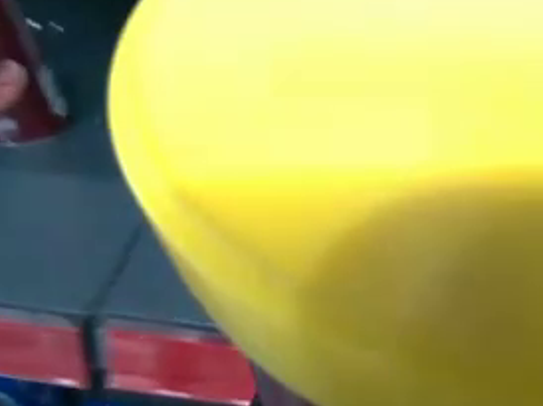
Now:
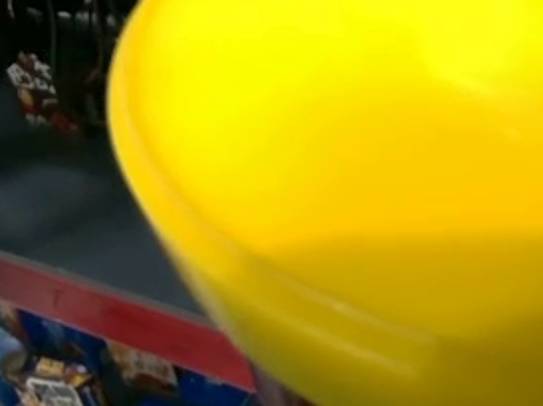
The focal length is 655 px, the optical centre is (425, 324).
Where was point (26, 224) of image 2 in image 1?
out of view
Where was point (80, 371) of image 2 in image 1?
out of view
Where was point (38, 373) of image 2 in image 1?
out of view
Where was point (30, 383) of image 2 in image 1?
out of view
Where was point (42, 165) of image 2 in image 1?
out of view
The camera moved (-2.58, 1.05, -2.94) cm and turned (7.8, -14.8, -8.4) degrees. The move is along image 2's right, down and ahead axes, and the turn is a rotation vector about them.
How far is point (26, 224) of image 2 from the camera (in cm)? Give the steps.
Match in image 1: out of view, so can't triangulate
Depth ≈ 59.7 cm
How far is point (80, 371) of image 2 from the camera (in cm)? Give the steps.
Match in image 1: out of view, so can't triangulate
Depth ≈ 79.5 cm
